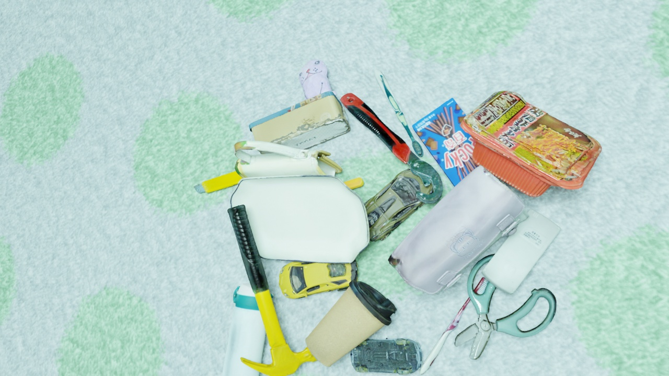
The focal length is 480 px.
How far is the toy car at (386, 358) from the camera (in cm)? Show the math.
Opposite edges: (350, 356), (422, 356)
Actual span across the view ≈ 11.8 cm
Apparent span = 422 − 350 = 72 px
Depth = focal length × actual span ÷ apparent span = 480 × 11.8 ÷ 72 = 78.7 cm
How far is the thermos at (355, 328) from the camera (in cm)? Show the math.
Opposite edges: (378, 291), (321, 363)
Actual span across the view ≈ 15.0 cm
Apparent span = √((378 − 321)² + (363 − 291)²) = 92 px
Depth = focal length × actual span ÷ apparent span = 480 × 15.0 ÷ 92 = 78.3 cm
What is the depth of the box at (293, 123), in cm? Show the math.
Opposite edges: (255, 139), (341, 104)
Actual span across the view ≈ 17.2 cm
Apparent span = √((341 − 255)² + (139 − 104)²) = 93 px
Depth = focal length × actual span ÷ apparent span = 480 × 17.2 ÷ 93 = 88.8 cm
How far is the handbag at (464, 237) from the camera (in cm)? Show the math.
Opposite edges: (405, 281), (507, 185)
Actual span across the view ≈ 21.1 cm
Apparent span = √((507 − 405)² + (281 − 185)²) = 140 px
Depth = focal length × actual span ÷ apparent span = 480 × 21.1 ÷ 140 = 72.3 cm
